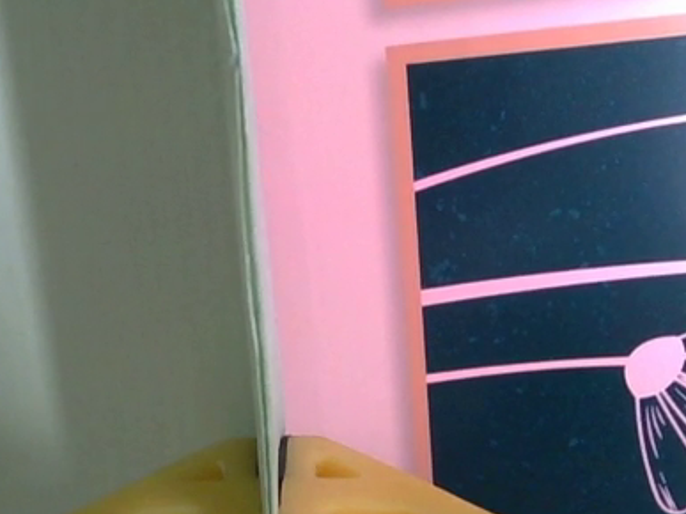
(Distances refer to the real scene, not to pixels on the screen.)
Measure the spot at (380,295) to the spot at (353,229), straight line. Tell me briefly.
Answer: Around 4.6 centimeters, point to point.
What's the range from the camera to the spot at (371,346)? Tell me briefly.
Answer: It's roughly 46.2 centimeters from the lens.
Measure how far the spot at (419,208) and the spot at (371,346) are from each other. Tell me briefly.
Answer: Around 9.6 centimeters, point to point.
